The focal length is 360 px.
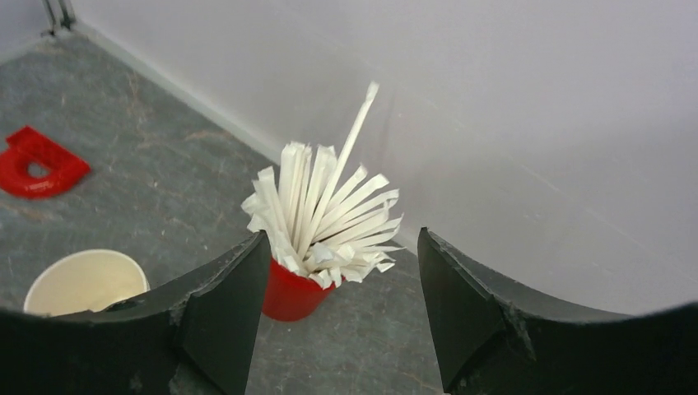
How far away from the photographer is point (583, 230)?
0.465 meters

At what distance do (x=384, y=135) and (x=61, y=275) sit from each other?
0.396 m

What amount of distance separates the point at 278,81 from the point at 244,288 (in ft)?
1.543

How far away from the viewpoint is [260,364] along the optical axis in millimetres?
439

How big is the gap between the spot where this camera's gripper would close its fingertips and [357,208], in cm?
21.9

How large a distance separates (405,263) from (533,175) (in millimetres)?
243

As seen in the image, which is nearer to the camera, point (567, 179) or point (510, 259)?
point (567, 179)

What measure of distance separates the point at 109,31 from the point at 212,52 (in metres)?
0.235

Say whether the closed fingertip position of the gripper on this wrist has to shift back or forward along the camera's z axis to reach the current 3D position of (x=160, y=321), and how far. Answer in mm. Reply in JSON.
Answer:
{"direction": "back", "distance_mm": 87}

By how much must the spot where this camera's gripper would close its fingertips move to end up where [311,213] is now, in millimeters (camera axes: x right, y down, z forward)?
(-33, -2, 199)

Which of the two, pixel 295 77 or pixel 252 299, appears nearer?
pixel 252 299

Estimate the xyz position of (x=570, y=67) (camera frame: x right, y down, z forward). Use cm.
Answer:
(22.4, -13.2, 35.4)

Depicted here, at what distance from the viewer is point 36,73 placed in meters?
0.546

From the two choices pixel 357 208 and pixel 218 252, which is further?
pixel 218 252

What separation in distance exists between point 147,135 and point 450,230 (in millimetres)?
501

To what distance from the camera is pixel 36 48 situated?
1.869 feet

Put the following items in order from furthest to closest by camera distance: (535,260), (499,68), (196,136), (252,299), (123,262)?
(196,136) → (535,260) → (499,68) → (123,262) → (252,299)

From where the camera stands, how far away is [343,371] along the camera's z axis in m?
0.469

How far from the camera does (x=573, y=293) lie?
0.541 meters

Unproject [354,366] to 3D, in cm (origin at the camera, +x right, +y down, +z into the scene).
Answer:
(1.0, 22.6, 47.6)

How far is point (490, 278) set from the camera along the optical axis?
0.093m

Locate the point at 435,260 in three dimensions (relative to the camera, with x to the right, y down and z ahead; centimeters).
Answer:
(3.0, 2.1, 11.9)

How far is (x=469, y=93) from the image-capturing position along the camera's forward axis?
417 millimetres

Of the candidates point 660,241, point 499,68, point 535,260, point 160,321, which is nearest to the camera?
point 160,321

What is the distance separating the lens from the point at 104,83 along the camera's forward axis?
57.8 cm

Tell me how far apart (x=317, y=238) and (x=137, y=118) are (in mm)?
412

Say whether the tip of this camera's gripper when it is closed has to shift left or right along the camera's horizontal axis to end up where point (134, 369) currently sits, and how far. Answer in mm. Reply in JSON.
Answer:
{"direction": "left", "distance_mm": 33}
